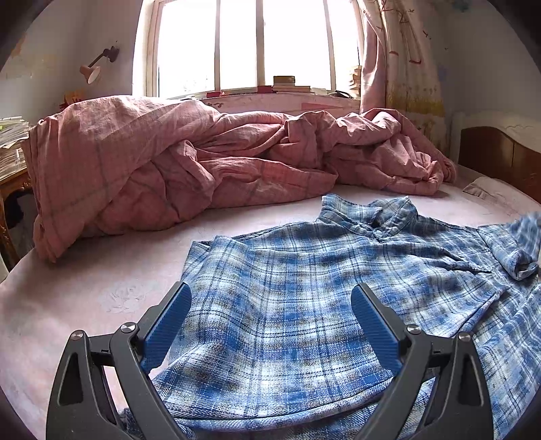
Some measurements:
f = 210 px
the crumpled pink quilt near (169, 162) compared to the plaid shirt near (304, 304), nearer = The plaid shirt
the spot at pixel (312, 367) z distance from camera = 13.1 cm
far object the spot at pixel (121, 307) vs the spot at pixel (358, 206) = The spot at pixel (358, 206)
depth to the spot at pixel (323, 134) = 50.4 cm
